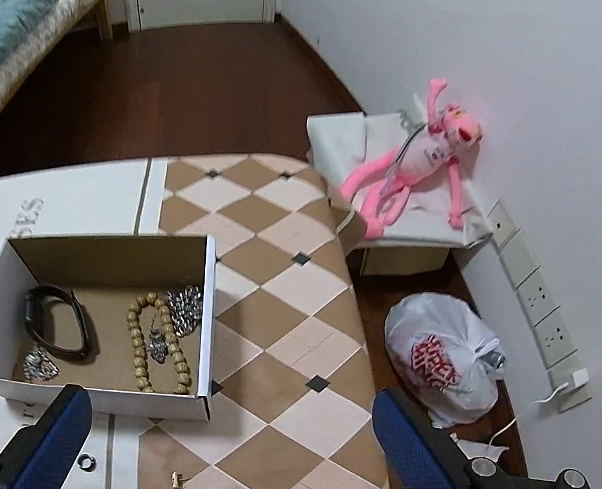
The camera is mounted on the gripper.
**Question:** Out of the spot at pixel 352,216 and the spot at pixel 182,275, which is closer in?
**Answer:** The spot at pixel 182,275

**Question:** Work out how far the spot at pixel 304,26 is from the camera's viewpoint. Use metres.
**Answer:** 1.728 m

**Question:** how far away is the spot at pixel 172,5 from the camera in this shot
Use metres.
**Answer:** 1.850 m

**Question:** Identify the one closer to the camera: the spot at pixel 155,34 or the spot at pixel 8,44.
**Answer:** The spot at pixel 8,44

